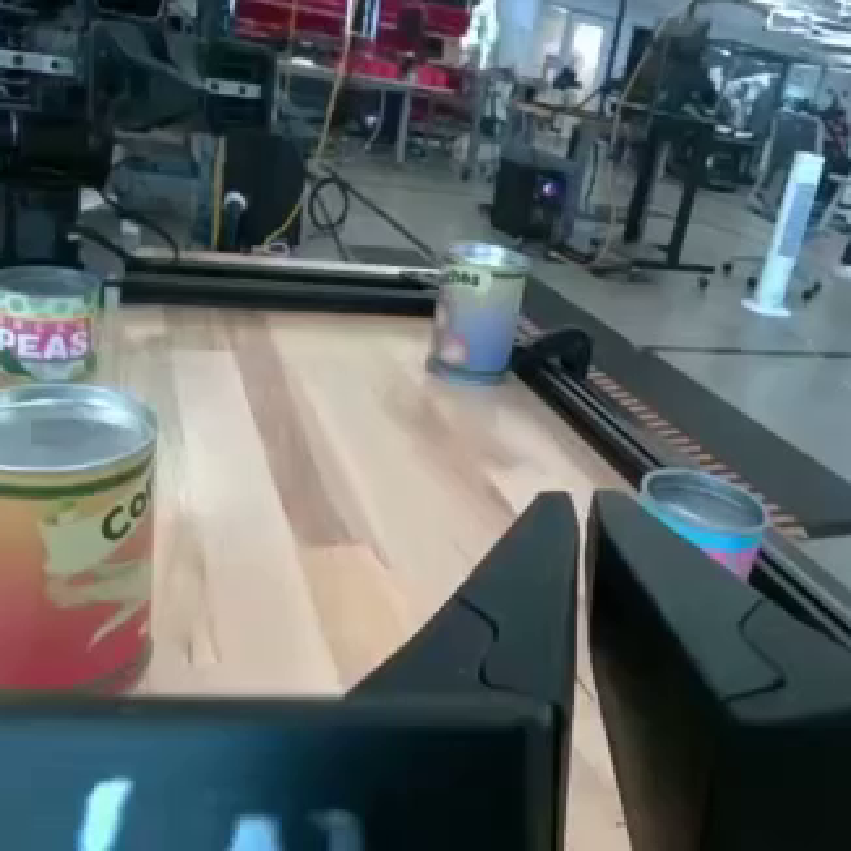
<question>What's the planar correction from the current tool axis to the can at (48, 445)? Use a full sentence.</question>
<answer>The sideways and vertical offset from the gripper's axis to the can at (48, 445) is 156 mm left and 57 mm down.</answer>
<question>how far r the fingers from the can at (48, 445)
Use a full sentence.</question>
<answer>The can at (48, 445) is located 225 mm from the end effector's fingertips.</answer>
